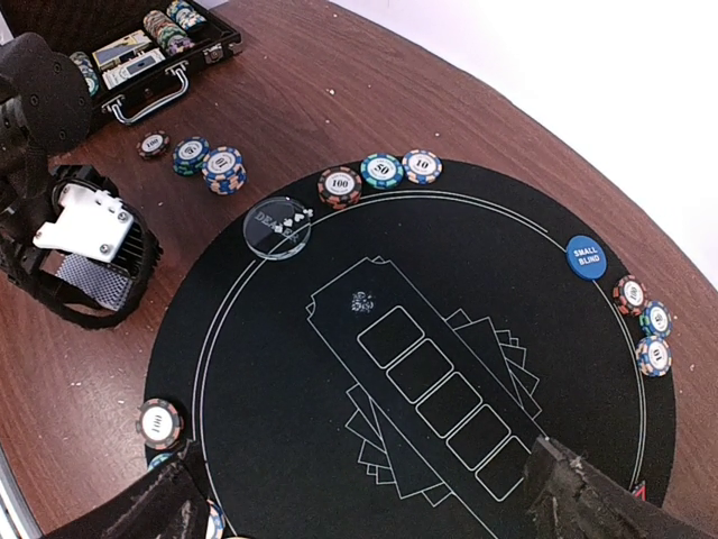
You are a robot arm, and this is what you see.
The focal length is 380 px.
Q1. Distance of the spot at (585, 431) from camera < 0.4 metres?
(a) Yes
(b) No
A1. a

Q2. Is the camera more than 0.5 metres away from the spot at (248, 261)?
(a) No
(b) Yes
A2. a

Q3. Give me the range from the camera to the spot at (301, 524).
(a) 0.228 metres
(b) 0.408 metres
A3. a

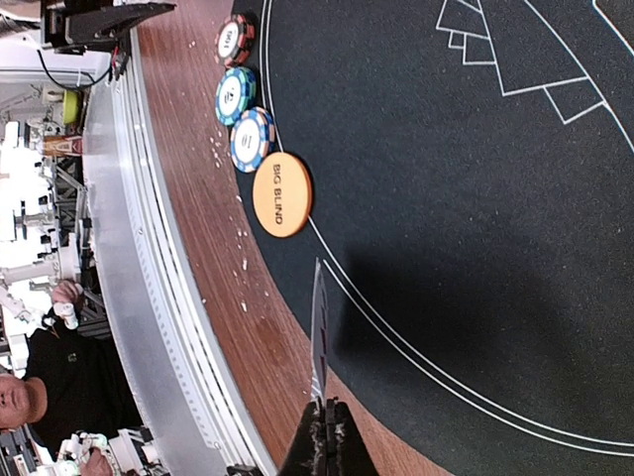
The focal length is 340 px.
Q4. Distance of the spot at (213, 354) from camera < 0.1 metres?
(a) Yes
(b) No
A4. b

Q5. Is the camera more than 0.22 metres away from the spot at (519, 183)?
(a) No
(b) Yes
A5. a

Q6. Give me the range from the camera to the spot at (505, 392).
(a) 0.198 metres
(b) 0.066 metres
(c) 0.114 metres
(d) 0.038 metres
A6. c

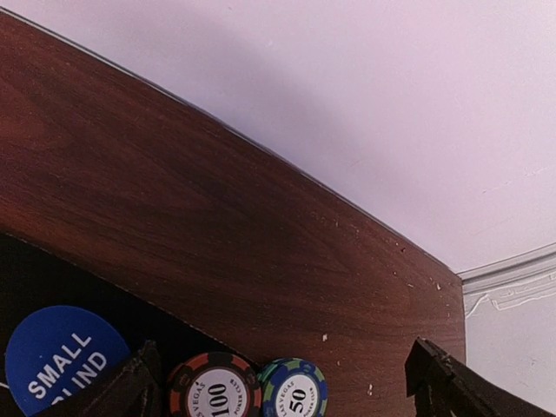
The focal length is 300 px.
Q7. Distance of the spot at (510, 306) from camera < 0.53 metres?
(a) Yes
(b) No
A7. a

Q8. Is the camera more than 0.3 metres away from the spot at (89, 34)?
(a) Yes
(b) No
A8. b

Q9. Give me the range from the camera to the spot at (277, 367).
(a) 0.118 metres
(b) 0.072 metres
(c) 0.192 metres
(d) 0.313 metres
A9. a

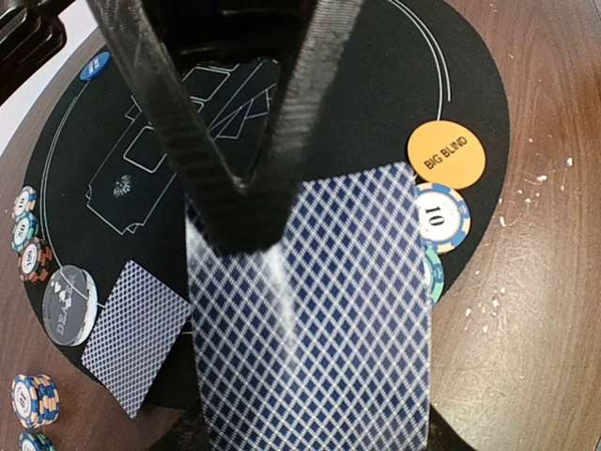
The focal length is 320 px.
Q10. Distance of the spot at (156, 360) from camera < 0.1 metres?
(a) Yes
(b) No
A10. b

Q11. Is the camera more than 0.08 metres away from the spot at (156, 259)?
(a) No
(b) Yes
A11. b

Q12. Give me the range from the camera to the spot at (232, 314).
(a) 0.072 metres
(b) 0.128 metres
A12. a

